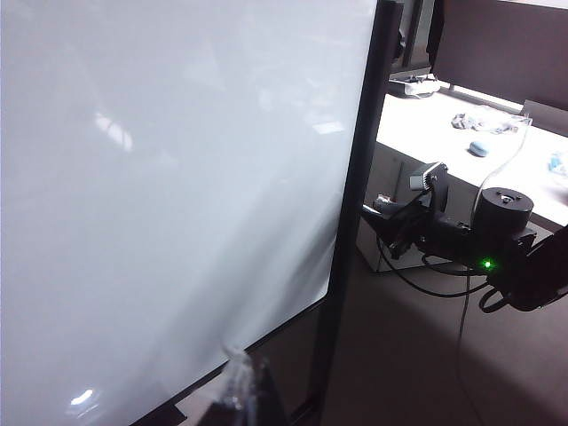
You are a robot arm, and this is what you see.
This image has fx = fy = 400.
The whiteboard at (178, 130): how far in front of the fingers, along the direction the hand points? Estimated 29.7 cm.
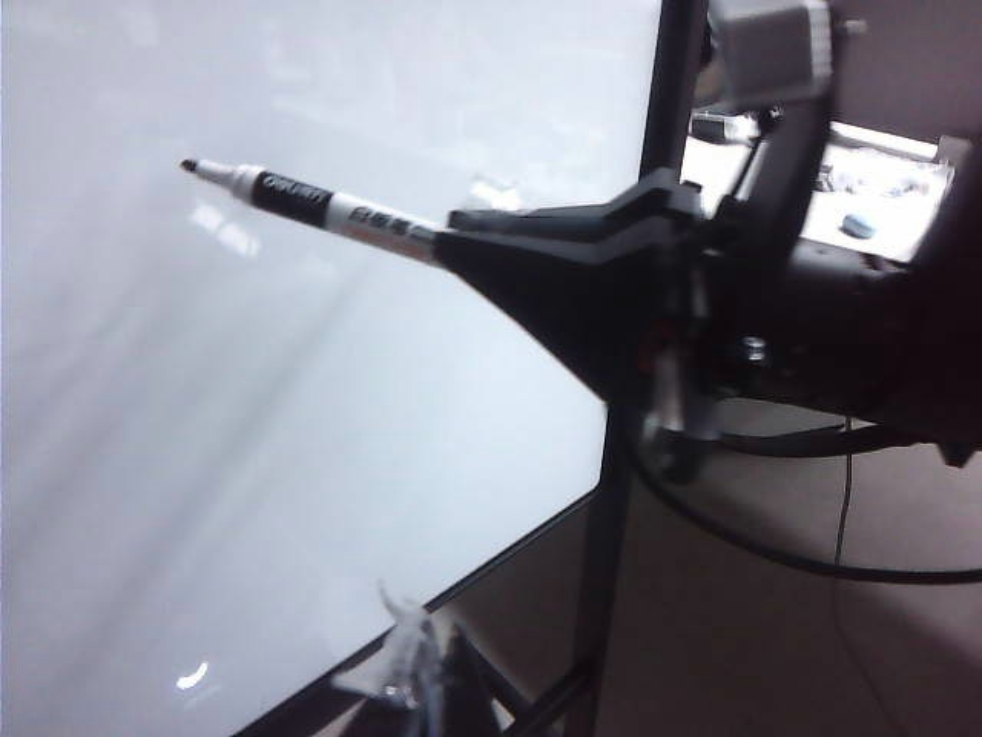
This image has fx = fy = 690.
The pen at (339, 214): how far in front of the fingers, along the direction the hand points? Estimated 17.1 cm.
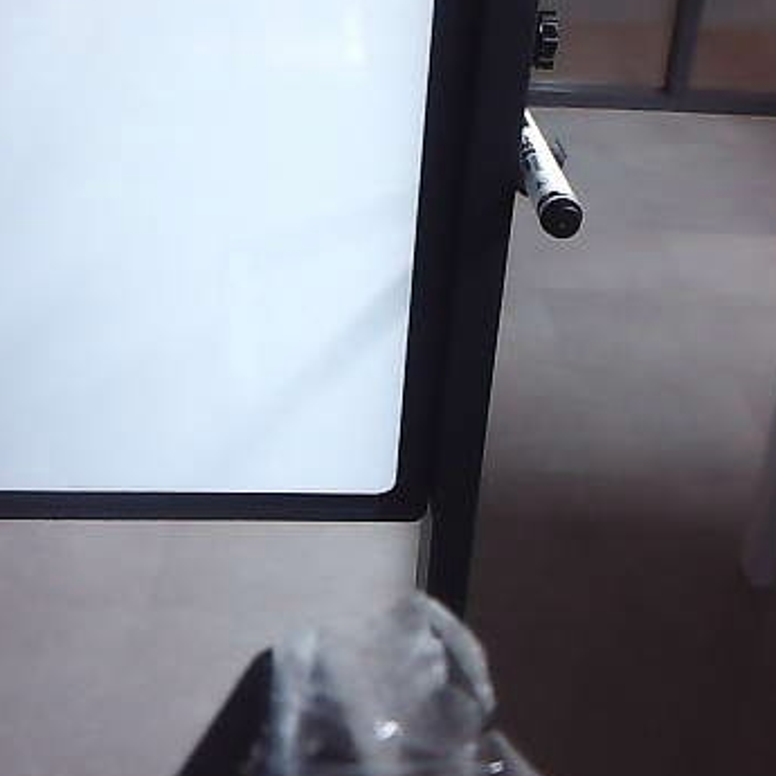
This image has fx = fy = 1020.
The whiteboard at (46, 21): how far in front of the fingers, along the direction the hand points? Estimated 30.6 cm.
